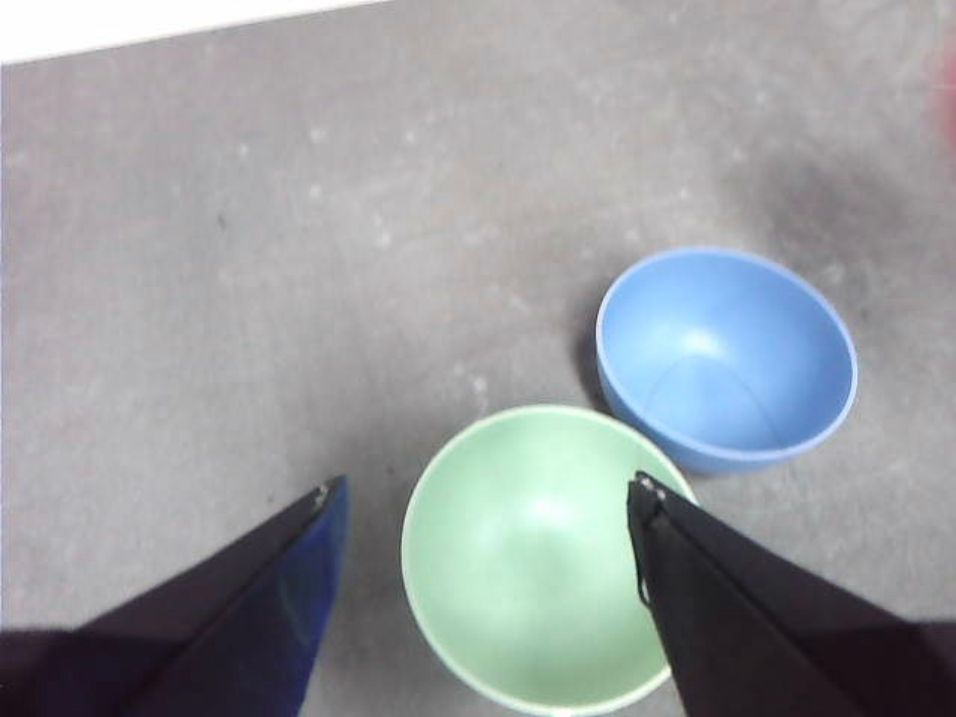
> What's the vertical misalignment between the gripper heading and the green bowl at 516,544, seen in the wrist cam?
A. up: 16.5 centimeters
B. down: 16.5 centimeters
B.
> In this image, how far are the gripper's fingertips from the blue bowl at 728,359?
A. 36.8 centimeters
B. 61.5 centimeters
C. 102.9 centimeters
A.
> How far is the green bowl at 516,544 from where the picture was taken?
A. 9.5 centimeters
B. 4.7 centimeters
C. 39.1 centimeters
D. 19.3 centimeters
C.
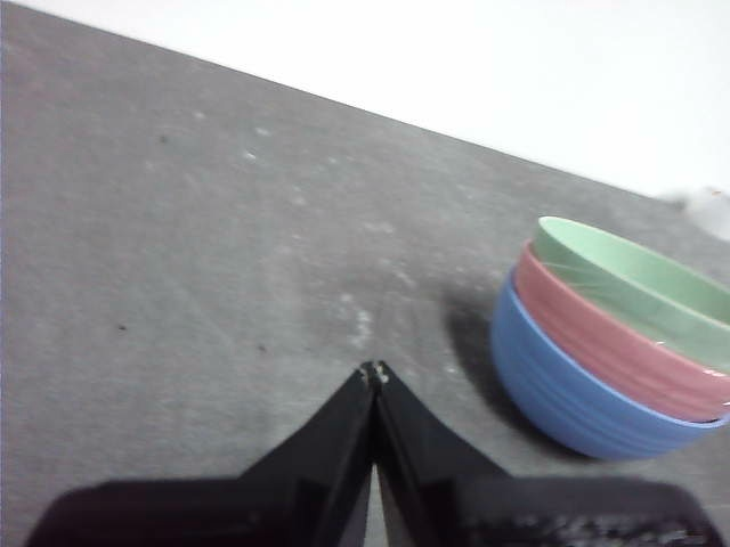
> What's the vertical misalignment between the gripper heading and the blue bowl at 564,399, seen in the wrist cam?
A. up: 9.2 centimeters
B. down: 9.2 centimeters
B.
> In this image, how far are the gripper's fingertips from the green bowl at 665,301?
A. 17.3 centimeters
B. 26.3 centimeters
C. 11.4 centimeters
A.
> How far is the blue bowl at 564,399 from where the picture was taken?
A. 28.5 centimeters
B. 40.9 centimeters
A.
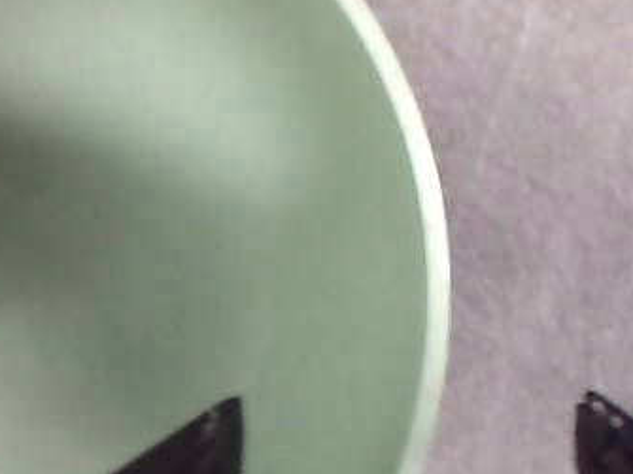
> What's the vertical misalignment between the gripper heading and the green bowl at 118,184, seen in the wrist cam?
up: 1.1 centimeters
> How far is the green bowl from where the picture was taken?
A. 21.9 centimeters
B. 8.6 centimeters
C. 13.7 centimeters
A.
